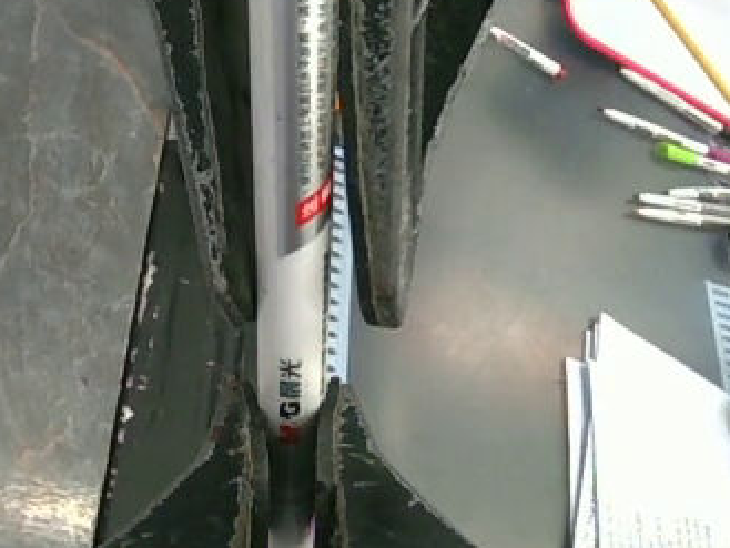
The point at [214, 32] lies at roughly 11.2 cm from the camera.
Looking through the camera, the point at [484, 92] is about 69.2 cm away.
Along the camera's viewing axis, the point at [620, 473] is 59.1 cm out.
